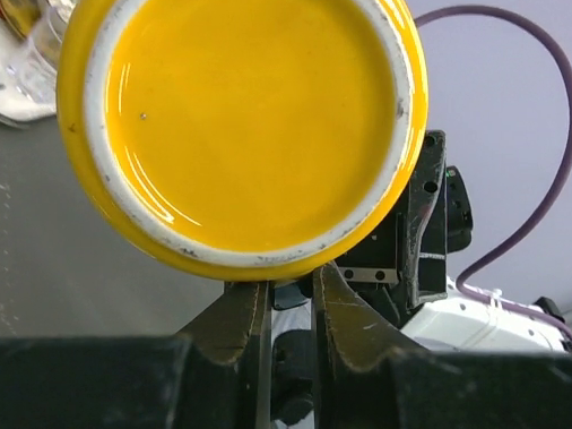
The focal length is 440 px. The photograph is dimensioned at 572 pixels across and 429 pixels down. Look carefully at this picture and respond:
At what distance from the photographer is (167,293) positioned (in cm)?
55.9

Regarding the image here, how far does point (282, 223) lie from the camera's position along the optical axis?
0.10 metres

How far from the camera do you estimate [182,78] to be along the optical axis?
8.7 centimetres

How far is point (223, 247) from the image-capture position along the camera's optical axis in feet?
0.33

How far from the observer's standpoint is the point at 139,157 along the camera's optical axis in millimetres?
92

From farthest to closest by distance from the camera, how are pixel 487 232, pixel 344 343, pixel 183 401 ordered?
pixel 487 232, pixel 344 343, pixel 183 401

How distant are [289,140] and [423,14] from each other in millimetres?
643

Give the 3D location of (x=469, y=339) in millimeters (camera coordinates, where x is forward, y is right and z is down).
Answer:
(432, 180, 122)

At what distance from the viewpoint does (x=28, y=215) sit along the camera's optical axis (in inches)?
17.30

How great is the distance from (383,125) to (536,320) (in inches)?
17.98

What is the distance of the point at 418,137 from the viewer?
0.326 ft

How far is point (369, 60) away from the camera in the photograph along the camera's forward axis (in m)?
0.09

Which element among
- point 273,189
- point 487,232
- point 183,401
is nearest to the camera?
point 183,401

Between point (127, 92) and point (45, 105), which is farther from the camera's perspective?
point (45, 105)

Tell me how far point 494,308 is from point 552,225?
0.36m

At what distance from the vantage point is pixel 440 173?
256 millimetres

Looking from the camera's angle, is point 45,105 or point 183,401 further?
point 45,105

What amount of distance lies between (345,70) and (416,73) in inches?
0.65

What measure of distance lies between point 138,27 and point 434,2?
657 millimetres

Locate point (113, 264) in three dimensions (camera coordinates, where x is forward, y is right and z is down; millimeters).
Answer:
(504, -196, 56)

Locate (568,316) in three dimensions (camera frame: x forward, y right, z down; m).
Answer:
(0.767, 0.494, 0.178)

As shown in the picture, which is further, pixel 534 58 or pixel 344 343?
pixel 534 58

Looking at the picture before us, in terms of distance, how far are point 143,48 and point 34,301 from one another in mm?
393
